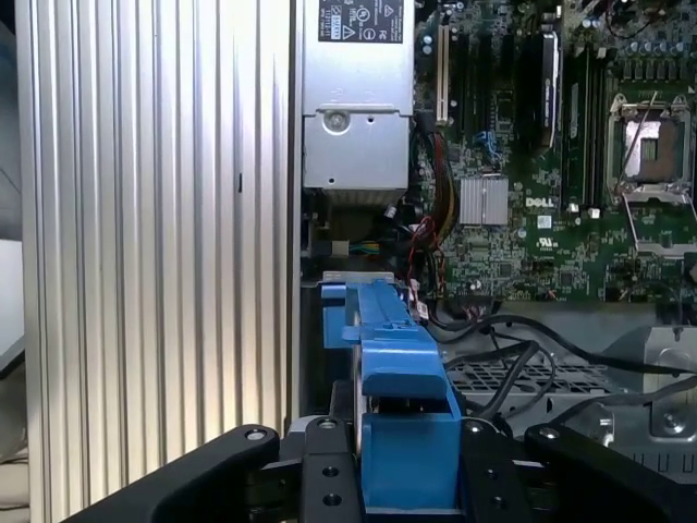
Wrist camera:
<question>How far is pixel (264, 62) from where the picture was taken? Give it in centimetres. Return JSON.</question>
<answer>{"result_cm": 42.1}</answer>
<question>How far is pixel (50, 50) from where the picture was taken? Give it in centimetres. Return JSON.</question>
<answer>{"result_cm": 41.7}</answer>
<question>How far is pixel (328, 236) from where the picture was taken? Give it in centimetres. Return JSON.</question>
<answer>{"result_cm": 31.2}</answer>
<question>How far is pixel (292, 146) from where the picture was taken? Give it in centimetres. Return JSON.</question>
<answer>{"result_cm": 25.6}</answer>
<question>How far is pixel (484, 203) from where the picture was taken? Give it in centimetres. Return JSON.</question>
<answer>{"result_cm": 39.6}</answer>
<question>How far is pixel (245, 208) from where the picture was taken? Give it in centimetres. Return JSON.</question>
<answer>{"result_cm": 42.7}</answer>
